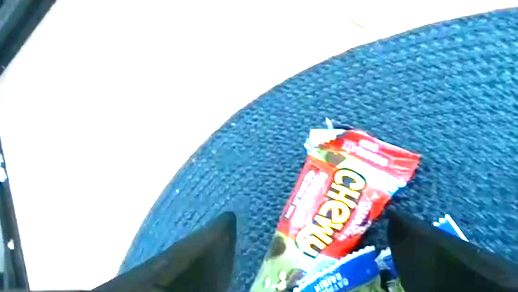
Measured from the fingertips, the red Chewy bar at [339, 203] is 1.1 cm away.
